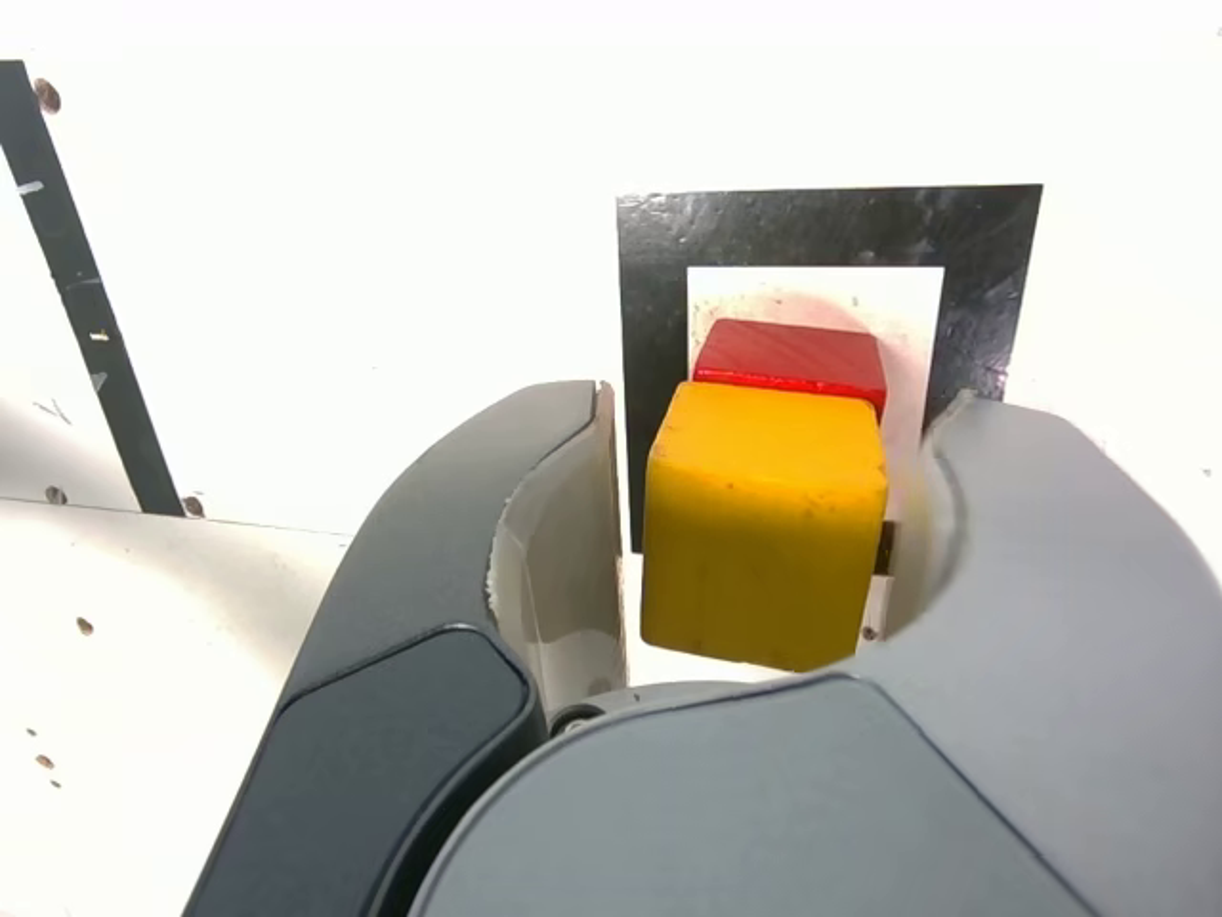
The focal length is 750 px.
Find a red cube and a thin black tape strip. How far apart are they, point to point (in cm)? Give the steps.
Red cube: pixel (793, 358), depth ≈ 16.5 cm
Thin black tape strip: pixel (86, 306), depth ≈ 24.3 cm
Difference across the image ≈ 21.4 cm
Depth difference = 24.3 - 16.5 = 7.8 cm
Distance = √(difference across the image² + depth difference²) = √(21.4² + 7.8²) = 22.8 cm
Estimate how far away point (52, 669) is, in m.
0.339
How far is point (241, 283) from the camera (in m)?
0.225
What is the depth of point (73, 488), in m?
0.282
